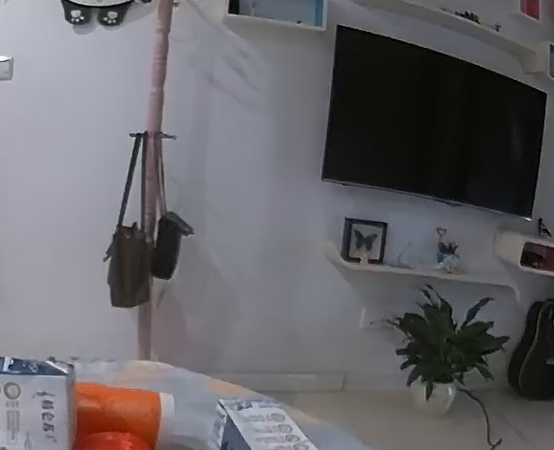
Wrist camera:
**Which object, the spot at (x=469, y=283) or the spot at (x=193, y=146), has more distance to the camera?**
The spot at (x=469, y=283).

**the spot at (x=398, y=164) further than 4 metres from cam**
No.

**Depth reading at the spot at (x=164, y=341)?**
1.91 metres.

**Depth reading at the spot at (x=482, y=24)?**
1.99 metres.

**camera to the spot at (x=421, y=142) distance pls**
1.96 metres.

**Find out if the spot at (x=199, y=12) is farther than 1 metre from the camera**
Yes.

